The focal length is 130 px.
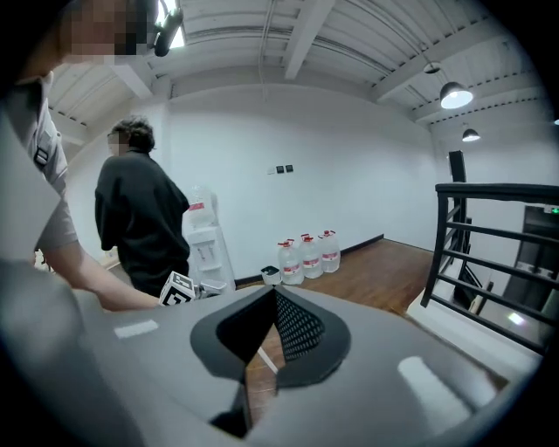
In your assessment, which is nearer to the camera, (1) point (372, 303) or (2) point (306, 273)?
(1) point (372, 303)

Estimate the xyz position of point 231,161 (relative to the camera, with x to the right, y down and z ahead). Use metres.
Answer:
(-0.545, -0.692, 1.425)

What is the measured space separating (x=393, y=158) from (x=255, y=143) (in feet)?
8.471

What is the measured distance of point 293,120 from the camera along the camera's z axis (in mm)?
1491

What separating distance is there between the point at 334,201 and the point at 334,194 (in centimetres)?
9.9

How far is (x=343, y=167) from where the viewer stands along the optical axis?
1.720 metres

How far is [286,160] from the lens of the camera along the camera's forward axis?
155.6 cm

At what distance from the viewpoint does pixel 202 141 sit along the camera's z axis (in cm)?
130.9

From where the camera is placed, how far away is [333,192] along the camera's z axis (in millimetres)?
1734

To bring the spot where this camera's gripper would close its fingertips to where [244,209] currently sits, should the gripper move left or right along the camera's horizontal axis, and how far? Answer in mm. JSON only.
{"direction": "left", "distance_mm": 378}

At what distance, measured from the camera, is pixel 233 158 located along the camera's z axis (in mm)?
1426

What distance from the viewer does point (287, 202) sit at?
5.341ft

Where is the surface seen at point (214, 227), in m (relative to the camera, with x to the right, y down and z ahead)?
(-0.670, 0.072, 1.320)

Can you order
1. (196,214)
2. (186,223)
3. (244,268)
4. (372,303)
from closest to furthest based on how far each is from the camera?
(372,303) → (196,214) → (186,223) → (244,268)

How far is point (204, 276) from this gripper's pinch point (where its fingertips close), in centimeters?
147.8

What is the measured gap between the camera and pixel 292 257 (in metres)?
1.480

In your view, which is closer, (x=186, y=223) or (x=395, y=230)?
(x=186, y=223)

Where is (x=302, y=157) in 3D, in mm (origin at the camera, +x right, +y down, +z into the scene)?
(328, -819, 1592)

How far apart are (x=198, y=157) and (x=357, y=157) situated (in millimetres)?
2232

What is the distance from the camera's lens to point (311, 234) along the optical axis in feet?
5.724

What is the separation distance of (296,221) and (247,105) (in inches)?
64.90

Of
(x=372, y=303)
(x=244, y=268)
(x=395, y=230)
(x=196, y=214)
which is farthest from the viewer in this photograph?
(x=395, y=230)

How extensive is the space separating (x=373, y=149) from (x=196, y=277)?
10.437 ft

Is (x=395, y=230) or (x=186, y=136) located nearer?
(x=186, y=136)

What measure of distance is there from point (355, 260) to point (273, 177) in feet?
5.228

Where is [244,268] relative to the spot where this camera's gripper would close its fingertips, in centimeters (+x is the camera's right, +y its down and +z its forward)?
(-42.2, 56.5, 150.7)

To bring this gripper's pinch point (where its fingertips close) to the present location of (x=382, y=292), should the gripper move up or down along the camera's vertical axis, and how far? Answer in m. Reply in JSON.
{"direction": "down", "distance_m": 0.650}
